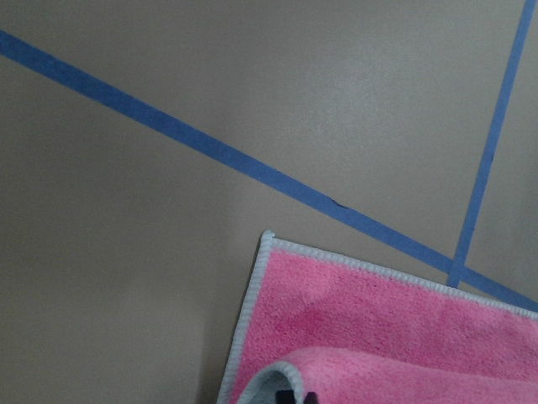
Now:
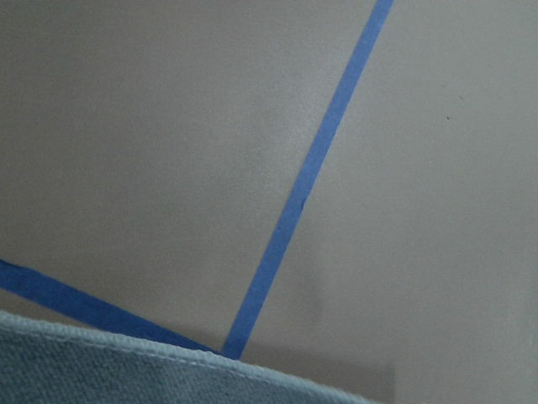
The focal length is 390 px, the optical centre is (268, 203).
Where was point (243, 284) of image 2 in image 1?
[460, 215]
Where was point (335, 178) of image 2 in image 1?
[510, 136]
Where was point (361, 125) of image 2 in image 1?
[524, 94]
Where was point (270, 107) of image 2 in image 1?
[465, 87]
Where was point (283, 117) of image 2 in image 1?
[474, 94]
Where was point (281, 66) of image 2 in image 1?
[469, 56]
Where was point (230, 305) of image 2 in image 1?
[454, 230]
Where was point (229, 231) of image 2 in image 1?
[449, 179]
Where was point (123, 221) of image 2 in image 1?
[390, 177]
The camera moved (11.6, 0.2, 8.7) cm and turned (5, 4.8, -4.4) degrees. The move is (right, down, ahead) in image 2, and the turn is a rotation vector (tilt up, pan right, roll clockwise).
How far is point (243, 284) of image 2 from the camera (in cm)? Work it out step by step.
Match in image 1: (460, 215)
Lens distortion: small
Without the rotation = (460, 215) rotated by (-5, -4.8, 4.4) degrees = (420, 261)
Parallax in x = 420 - 243 = 177 px
Pixels from centre = 420 - 268 = 152 px
Depth = (focal length × move right - pixels from centre × move ahead) / parallax = (390 × 11.6 - 152 × 8.7) / 177 = (4524 - 1322.4) / 177 = 3201.6 / 177 = 18.1 cm
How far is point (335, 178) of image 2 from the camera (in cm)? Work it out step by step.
Match in image 1: (510, 136)
Lens distortion: small
Without the rotation = (510, 136) rotated by (-5, -4.8, 4.4) degrees = (468, 189)
Parallax in x = 468 - 335 = 133 px
Pixels from centre = 468 - 268 = 200 px
Depth = (focal length × move right - pixels from centre × move ahead) / parallax = (390 × 11.6 - 200 × 8.7) / 133 = (4524 - 1740) / 133 = 2784 / 133 = 20.9 cm
